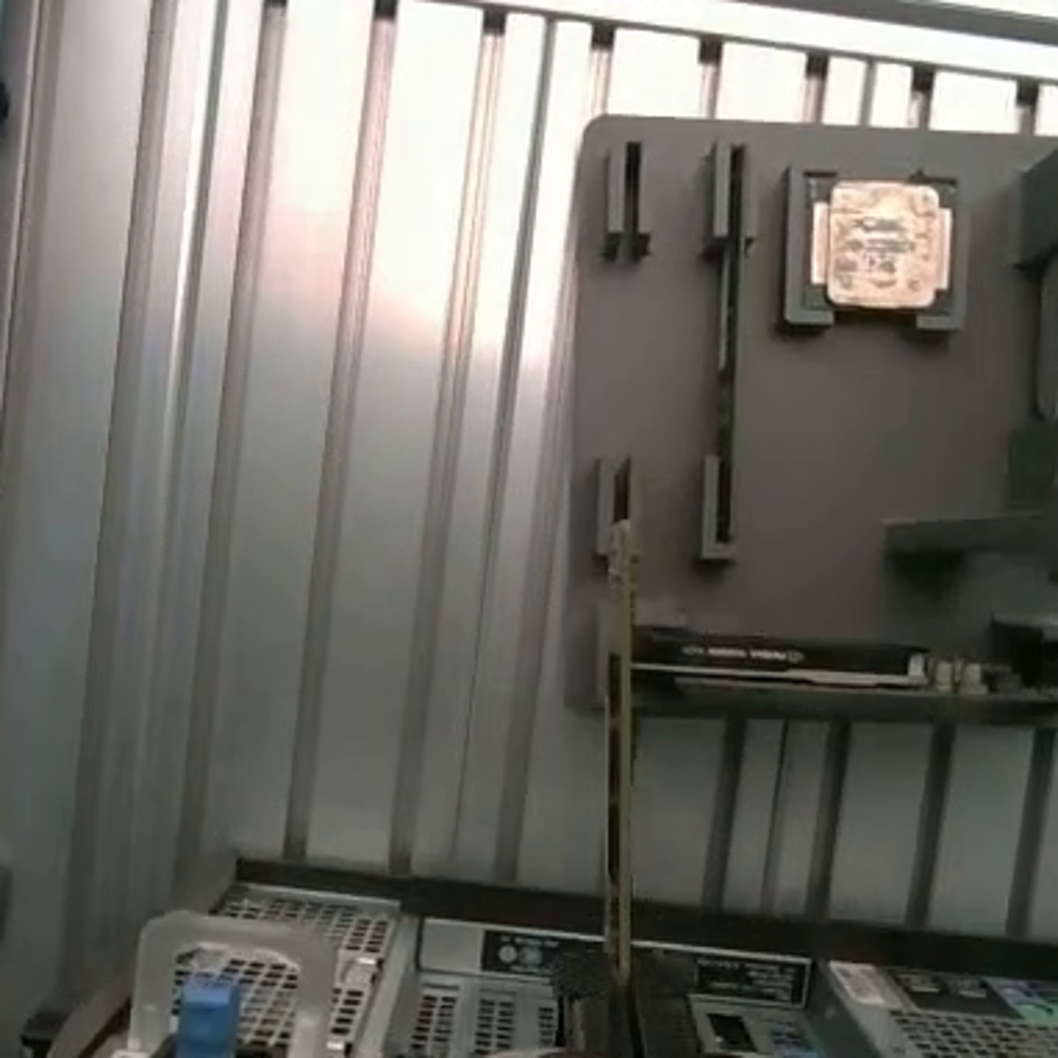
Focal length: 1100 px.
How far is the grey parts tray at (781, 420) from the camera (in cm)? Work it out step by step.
Actual size ~ 16.9 cm
Opposite edges: (576, 413), (1034, 358)
Size in the image = sqrt((1034 - 576)**2 + (413 - 358)**2) = 461 px
Distance from the camera = focal length * actual size / size in the image = 1100 * 16.9 / 461 = 40.3 cm
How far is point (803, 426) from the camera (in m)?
0.396
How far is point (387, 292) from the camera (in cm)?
40.1
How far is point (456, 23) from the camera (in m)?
0.397
